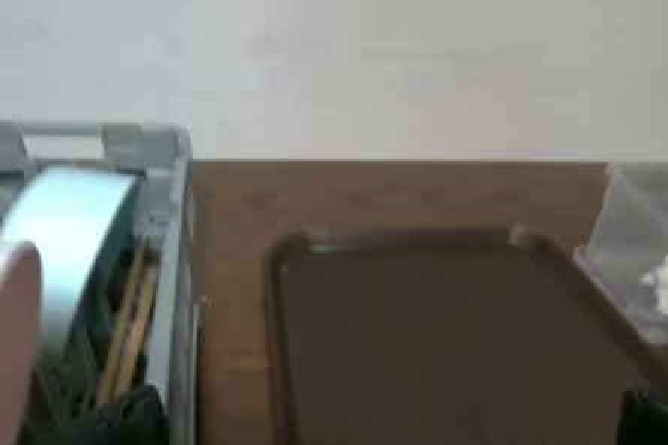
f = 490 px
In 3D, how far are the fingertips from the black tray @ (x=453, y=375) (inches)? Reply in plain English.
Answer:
Measured at the fingertips, my distance to the black tray @ (x=453, y=375) is 11.0 in.
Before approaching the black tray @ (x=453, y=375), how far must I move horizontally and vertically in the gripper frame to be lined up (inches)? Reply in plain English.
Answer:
The in-plane displacement from the gripper axis to the black tray @ (x=453, y=375) amounts to 1.9 in right and 6.9 in down.
